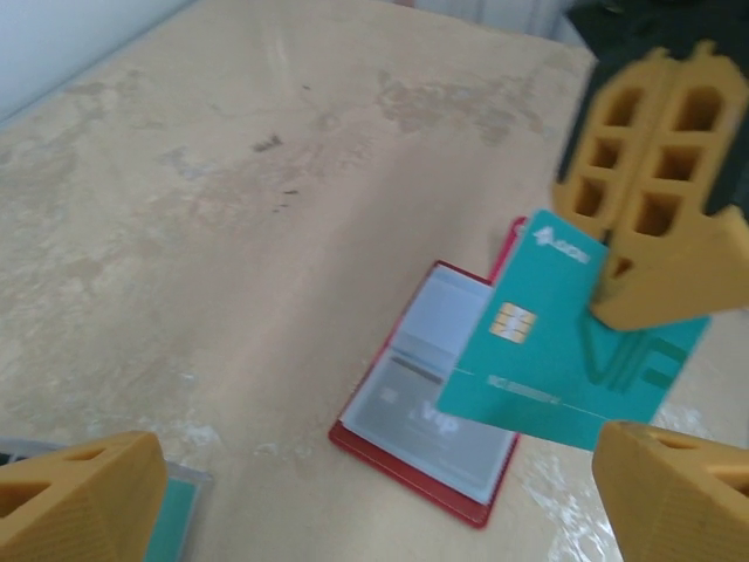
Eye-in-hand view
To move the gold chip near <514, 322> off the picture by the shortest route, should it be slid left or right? right
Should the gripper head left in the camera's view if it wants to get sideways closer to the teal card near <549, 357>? no
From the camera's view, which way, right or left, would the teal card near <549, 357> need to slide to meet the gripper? left
